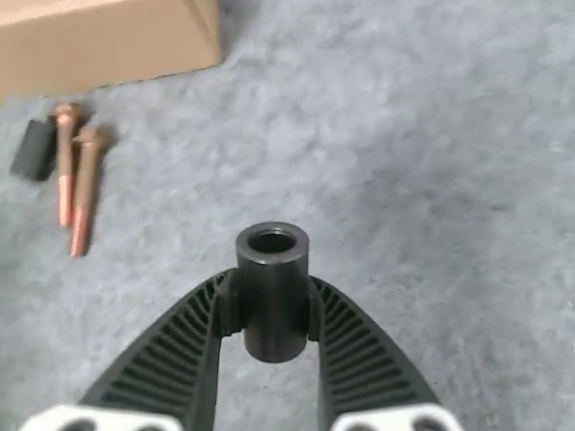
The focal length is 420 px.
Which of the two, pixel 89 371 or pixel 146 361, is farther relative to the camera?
pixel 89 371

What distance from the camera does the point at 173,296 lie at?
0.785 ft

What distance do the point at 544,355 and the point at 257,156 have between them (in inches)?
7.27

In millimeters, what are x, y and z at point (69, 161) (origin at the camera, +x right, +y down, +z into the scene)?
(-128, -31, 253)

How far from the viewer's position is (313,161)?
9.64 inches

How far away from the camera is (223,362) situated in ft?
0.750

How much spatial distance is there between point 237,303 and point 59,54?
19.8 centimetres

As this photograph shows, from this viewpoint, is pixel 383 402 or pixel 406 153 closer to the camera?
pixel 383 402

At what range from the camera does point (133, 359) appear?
3.48 inches

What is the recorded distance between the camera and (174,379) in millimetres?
86

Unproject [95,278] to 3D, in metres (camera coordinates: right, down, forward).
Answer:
(-0.110, 0.036, 0.247)

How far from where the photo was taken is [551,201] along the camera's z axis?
225 millimetres

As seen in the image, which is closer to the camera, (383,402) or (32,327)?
(383,402)

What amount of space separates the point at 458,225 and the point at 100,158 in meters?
0.213

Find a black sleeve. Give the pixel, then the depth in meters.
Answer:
[271, 262], 0.100 meters

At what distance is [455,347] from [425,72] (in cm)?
15.5

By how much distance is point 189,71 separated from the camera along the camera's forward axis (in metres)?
0.265

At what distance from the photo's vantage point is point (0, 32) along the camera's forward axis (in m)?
0.211
